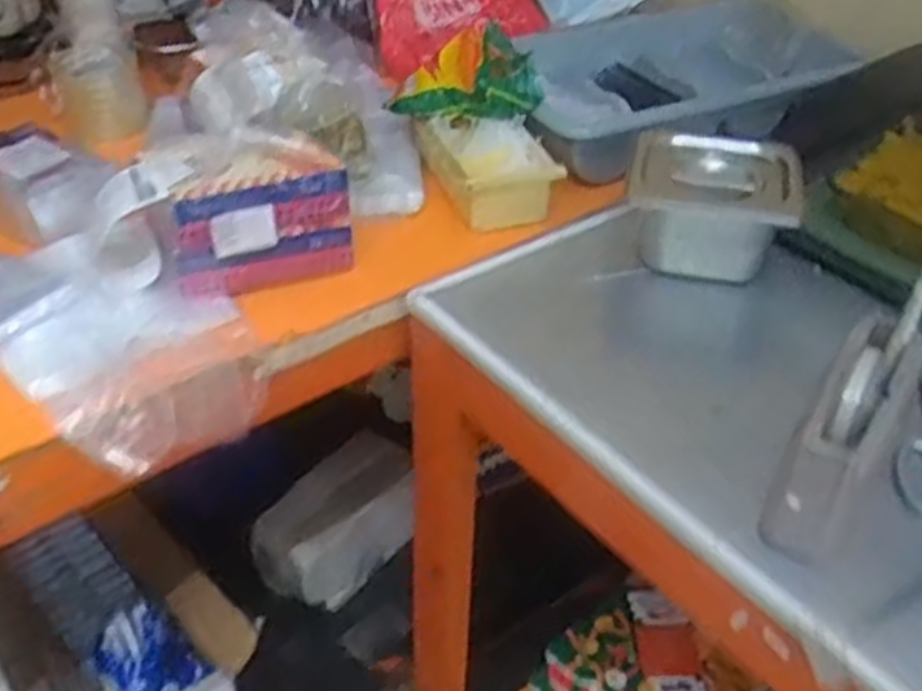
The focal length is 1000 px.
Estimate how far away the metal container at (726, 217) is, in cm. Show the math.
Opposite edges: (628, 198), (804, 198)
Real size ≈ 18.7 cm
Size in the image = 804 - 628 = 176 px
Depth = focal length × real size / size in the image = 1000 × 18.7 / 176 = 106.2 cm
